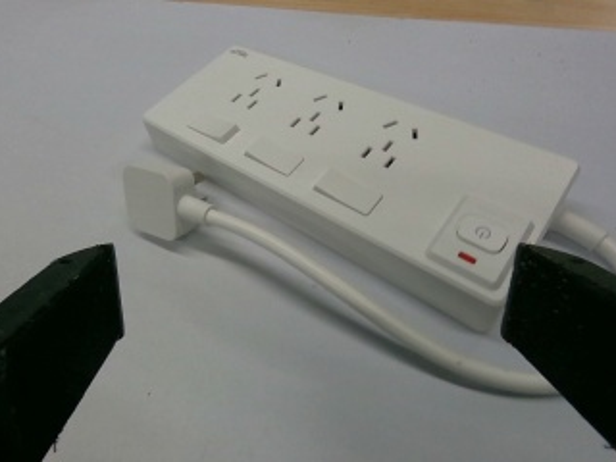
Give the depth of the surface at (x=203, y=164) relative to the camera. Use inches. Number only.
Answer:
9.1
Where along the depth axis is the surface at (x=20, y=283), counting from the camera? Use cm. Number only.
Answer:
20.8
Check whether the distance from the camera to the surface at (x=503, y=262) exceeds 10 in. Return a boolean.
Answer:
False
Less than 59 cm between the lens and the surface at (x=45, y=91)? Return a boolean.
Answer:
True
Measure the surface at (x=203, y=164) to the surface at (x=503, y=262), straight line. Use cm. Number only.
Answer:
15.6
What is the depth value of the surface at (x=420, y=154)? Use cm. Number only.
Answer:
20.4
